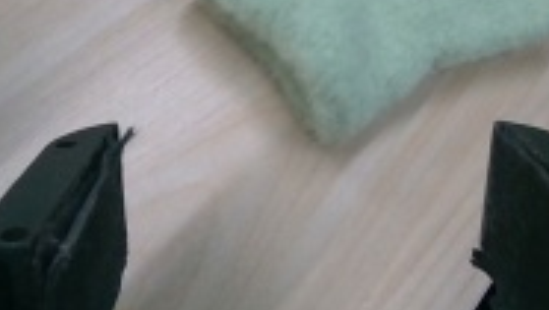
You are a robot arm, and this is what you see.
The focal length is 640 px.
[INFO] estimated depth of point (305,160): 15.6 cm.
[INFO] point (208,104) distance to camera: 15.6 cm.
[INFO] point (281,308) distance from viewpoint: 14.0 cm.
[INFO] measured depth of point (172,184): 14.5 cm.
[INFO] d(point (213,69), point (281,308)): 6.0 cm.
